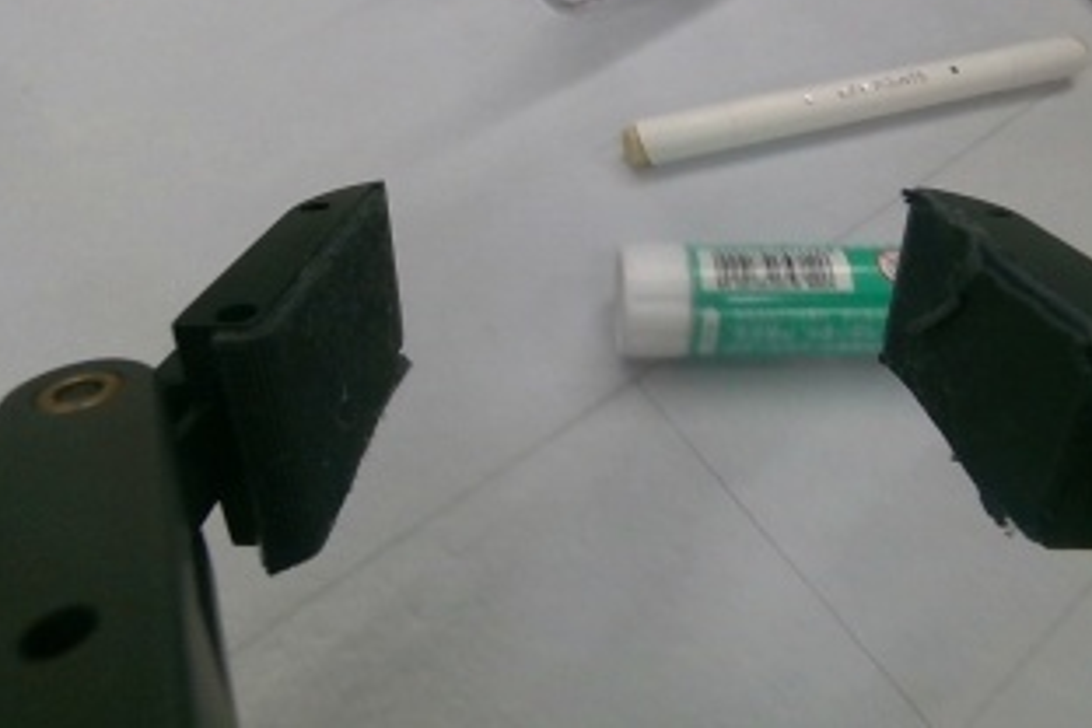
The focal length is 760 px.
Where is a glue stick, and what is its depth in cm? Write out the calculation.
Location: (722, 299)
Edges: (757, 246), (757, 355)
Span in the image = 355 - 246 = 109 px
Real span ≈ 2.3 cm
Depth = focal length × real span / span in the image = 760 × 2.3 / 109 = 16.0 cm
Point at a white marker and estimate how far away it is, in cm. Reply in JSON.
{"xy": [673, 138], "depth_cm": 20.0}
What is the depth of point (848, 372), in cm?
17.8
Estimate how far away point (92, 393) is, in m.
0.074
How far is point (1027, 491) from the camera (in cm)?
8.4
